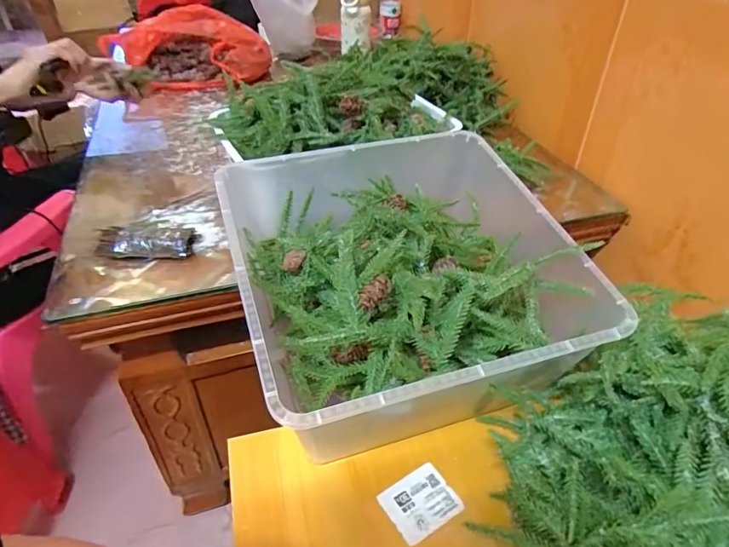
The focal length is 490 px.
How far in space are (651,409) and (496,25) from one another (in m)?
1.130

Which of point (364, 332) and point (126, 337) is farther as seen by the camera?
point (126, 337)

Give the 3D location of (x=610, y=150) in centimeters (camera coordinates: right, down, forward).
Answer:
(38.9, -19.5, 77.1)

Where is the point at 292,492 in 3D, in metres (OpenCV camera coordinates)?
(-0.064, 0.194, 0.431)

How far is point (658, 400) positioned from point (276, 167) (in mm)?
431

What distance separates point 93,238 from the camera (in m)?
0.638

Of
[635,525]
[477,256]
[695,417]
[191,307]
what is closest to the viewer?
[635,525]

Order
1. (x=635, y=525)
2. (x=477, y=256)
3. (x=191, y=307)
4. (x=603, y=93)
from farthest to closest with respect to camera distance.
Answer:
(x=603, y=93) > (x=191, y=307) > (x=477, y=256) > (x=635, y=525)

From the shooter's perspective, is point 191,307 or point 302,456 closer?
point 302,456

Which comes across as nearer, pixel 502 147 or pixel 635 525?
pixel 635 525

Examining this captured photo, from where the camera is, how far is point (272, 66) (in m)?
1.246

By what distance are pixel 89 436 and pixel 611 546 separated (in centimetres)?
119.3

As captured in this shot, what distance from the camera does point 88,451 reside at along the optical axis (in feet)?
3.791

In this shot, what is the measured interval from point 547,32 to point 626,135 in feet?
2.306

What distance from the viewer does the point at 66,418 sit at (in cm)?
117.6

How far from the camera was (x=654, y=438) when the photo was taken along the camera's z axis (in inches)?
14.58

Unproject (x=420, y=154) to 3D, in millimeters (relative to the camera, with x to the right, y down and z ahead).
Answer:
(67, -142, 582)

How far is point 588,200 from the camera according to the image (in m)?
0.762

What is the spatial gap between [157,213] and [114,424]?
0.713 metres

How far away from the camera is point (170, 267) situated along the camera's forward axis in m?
0.613

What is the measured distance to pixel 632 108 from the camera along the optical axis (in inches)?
28.37

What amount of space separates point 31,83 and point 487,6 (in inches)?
39.47

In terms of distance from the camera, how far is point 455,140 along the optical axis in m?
0.570
